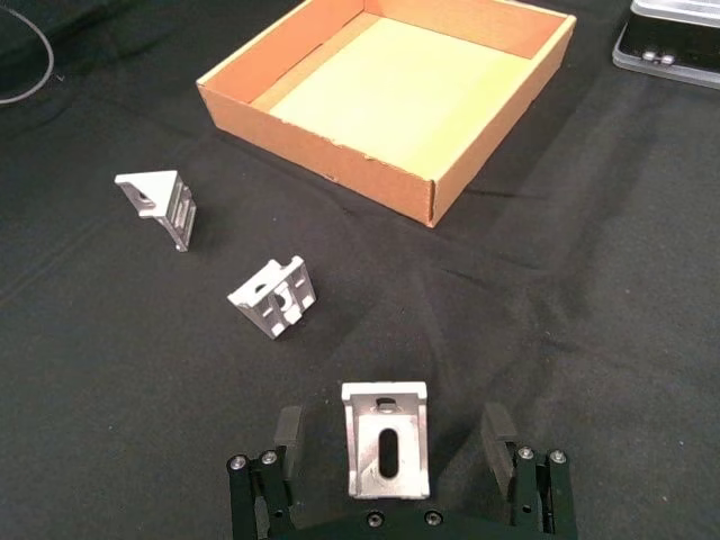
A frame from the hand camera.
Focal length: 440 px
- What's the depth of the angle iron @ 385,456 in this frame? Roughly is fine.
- The range from the camera to the angle iron @ 385,456 is 196 millimetres.
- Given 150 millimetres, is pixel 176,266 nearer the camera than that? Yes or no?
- no
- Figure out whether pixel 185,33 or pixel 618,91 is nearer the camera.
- When pixel 618,91 and pixel 185,33 are compared by distance to the camera, the closer is pixel 618,91.
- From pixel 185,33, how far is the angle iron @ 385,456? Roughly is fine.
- The direct distance between pixel 185,33 and the angle iron @ 385,456 works out to 441 millimetres.
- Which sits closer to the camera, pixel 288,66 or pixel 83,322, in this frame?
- Of pixel 288,66 and pixel 83,322, nearest the camera position is pixel 83,322.
